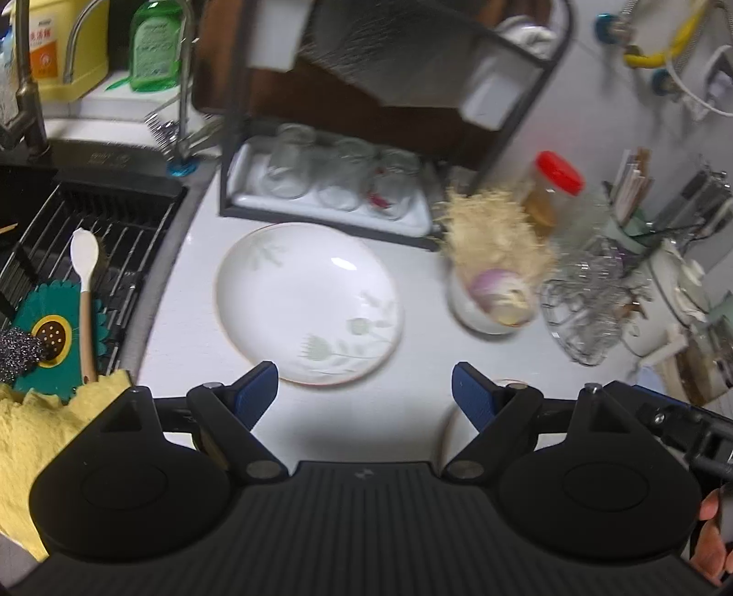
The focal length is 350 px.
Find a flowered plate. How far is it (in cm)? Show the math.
Pixel: (309, 300)
Endpoints: (219, 268), (399, 341)
Size in the image = √((399 − 219)² + (341 − 268)²) = 194 px
Physical size ≈ 19.1 cm
Depth = focal length × physical size / size in the image = 350 × 19.1 / 194 = 34.5 cm
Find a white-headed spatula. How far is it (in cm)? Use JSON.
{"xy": [84, 293], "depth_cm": 32.1}
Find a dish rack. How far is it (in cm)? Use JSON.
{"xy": [320, 201], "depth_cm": 45.5}
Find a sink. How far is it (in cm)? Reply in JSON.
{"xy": [126, 256], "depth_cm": 40.0}
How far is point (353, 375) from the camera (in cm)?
30.0
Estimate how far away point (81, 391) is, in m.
0.237
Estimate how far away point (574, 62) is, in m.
0.365
